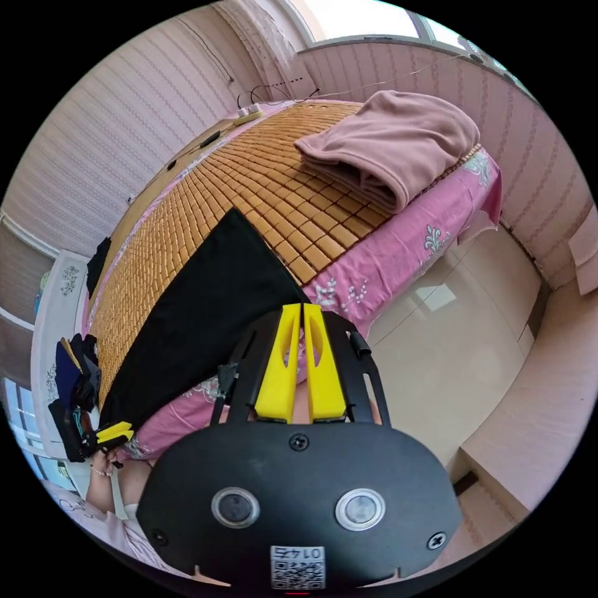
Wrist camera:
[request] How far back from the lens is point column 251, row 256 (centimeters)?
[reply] 25.0 cm
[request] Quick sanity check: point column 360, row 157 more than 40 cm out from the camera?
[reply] no
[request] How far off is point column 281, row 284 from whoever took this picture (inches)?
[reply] 8.7 in
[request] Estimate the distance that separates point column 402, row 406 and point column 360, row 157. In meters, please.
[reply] 0.767 m
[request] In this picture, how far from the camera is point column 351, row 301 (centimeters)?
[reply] 21.6 cm
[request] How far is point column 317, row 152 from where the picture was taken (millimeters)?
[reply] 234 mm
